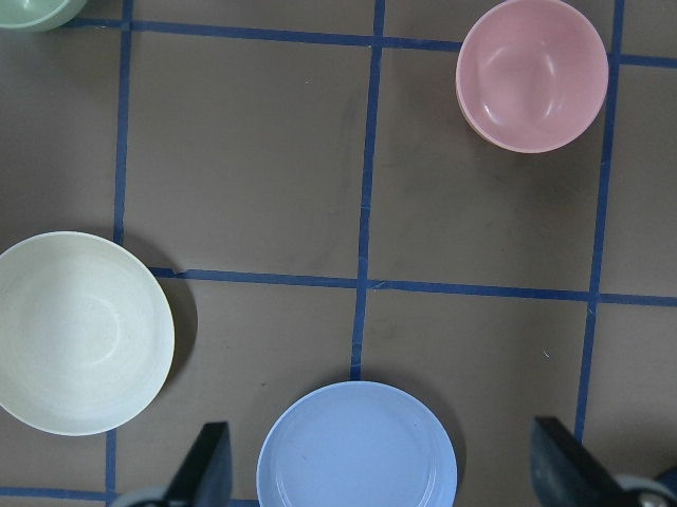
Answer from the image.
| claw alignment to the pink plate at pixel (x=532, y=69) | 17.4 cm to the right; 20.1 cm up |
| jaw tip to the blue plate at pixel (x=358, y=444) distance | 37.5 cm |
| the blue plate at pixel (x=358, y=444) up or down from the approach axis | down |
